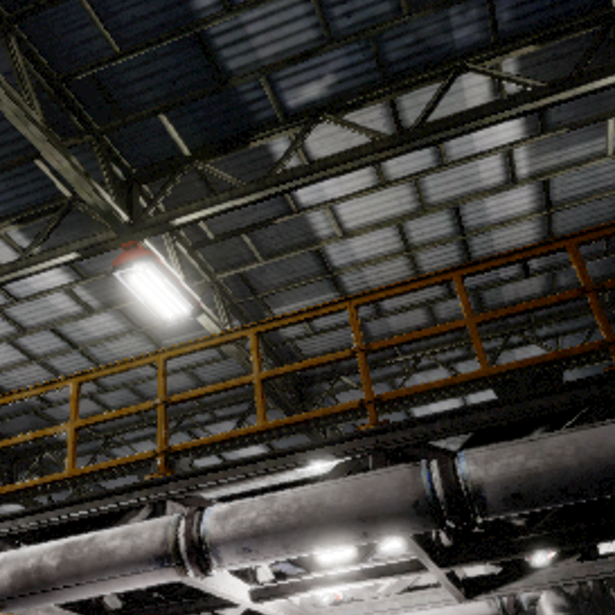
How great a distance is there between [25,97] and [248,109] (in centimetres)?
288

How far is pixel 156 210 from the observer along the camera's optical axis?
1066 centimetres

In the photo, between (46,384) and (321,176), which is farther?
(321,176)

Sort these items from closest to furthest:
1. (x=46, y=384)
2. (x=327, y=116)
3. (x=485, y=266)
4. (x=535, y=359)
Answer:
(x=535, y=359)
(x=485, y=266)
(x=46, y=384)
(x=327, y=116)

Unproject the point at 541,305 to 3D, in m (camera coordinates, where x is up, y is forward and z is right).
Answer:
(0.03, 6.24, 1.96)

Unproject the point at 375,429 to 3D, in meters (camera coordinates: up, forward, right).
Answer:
(-1.00, 6.09, 0.55)

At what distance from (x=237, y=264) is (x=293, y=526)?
24.5ft

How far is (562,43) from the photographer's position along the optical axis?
928cm

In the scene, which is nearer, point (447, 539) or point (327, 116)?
point (447, 539)

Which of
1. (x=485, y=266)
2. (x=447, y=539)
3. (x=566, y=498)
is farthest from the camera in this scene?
(x=447, y=539)

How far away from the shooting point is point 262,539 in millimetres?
5428

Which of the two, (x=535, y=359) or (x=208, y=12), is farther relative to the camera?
(x=208, y=12)

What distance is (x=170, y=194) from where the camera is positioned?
10.7m

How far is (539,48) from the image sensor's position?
29.7ft

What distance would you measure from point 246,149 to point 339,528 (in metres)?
6.21

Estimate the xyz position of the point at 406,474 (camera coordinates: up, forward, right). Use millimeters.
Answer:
(-1195, 5316, 701)

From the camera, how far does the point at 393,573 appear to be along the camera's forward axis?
24.6 feet

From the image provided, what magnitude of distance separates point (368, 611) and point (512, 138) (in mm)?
6815

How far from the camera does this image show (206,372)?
51.2ft

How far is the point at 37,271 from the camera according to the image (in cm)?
989

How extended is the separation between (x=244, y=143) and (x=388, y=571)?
18.6ft

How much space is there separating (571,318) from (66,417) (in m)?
11.4

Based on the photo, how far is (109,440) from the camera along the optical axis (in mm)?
17271
